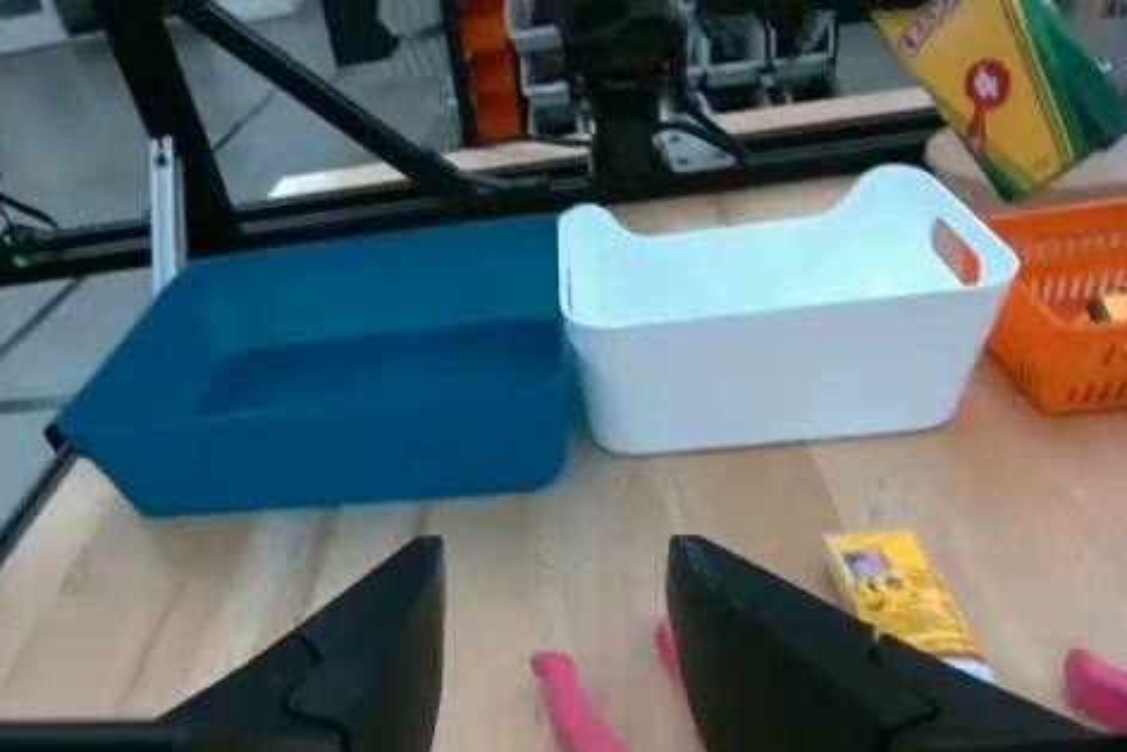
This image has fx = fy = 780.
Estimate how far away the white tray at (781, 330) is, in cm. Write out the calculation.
True span ≈ 18.2 cm
Edges: (571, 340), (1009, 284)
Span in the image = √((1009 − 571)² + (340 − 284)²) = 442 px
Depth = focal length × true span ÷ span in the image = 780 × 18.2 ÷ 442 = 32.1 cm
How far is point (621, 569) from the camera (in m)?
0.334
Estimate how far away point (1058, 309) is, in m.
0.416
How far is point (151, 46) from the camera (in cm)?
57.4
